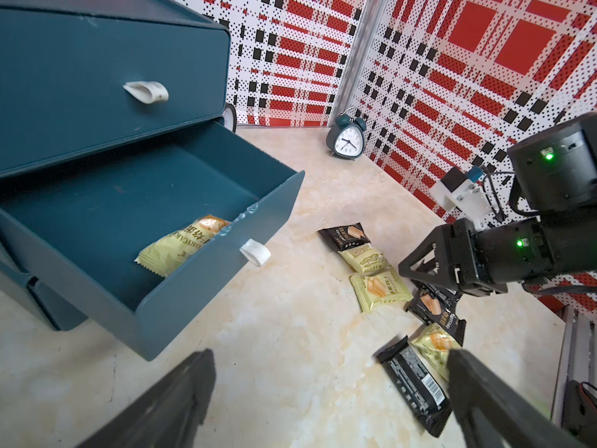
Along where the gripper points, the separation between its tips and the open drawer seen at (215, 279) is 4 inches.
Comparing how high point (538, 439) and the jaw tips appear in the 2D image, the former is lower.
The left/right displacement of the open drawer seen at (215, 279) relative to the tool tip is 3 inches left.
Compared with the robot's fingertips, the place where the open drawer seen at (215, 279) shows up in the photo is higher.
